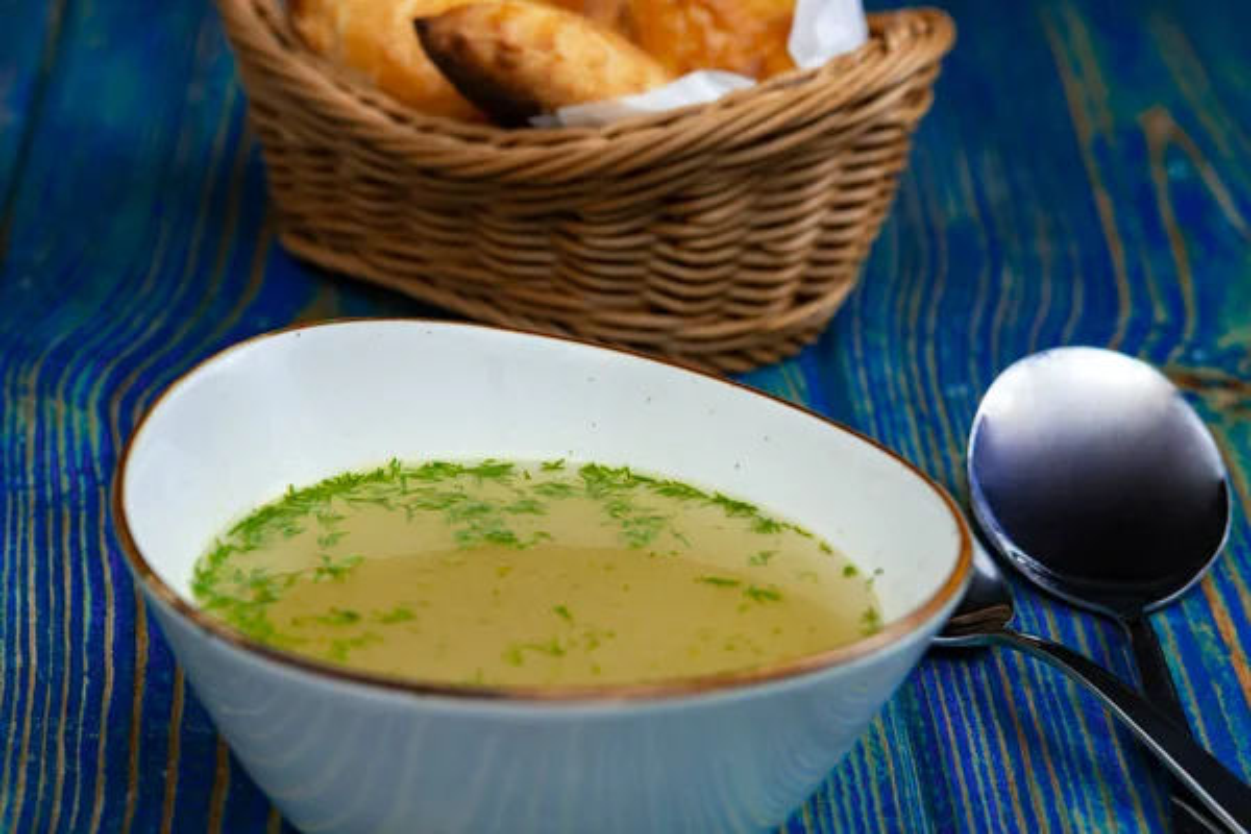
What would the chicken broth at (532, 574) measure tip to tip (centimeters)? about 11.5 cm
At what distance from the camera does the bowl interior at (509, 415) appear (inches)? about 19.2 in
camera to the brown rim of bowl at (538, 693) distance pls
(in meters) about 0.368 m
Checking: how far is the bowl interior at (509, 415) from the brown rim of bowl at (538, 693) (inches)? about 5.0 in
